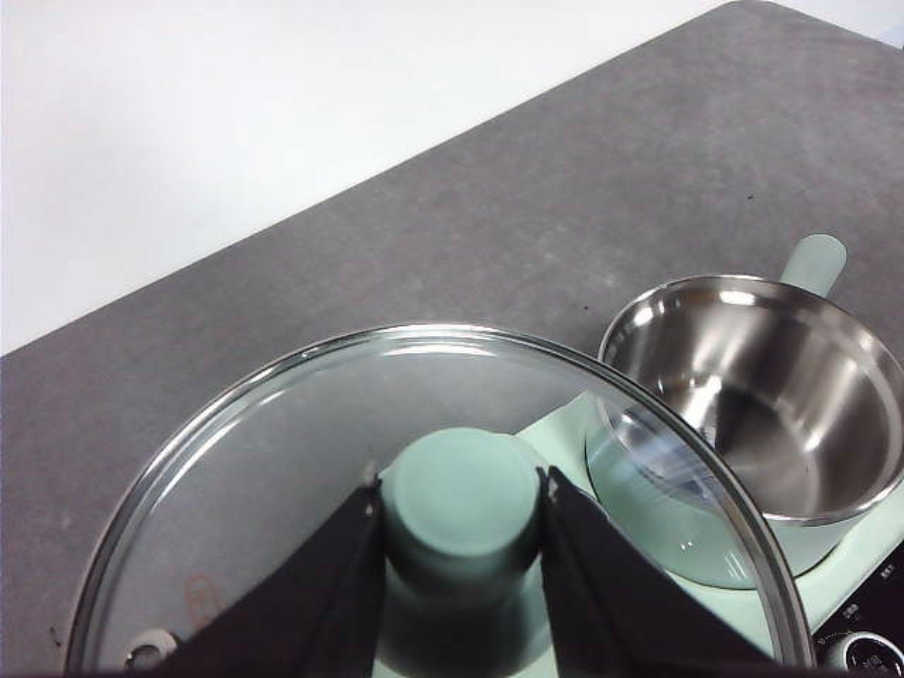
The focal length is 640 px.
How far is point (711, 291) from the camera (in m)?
0.373
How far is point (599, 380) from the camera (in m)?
0.182
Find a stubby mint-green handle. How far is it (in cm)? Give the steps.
Location: (817, 260)
Edges: (792, 251), (838, 274)
Apparent span = √((838 - 792)² + (274 - 251)²) = 51 px
Physical span ≈ 3.4 cm
Distance = focal length × physical span / apparent span = 640 × 3.4 / 51 = 42.7 cm
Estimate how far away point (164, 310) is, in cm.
59.5
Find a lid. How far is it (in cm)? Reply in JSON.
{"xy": [256, 472], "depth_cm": 16.2}
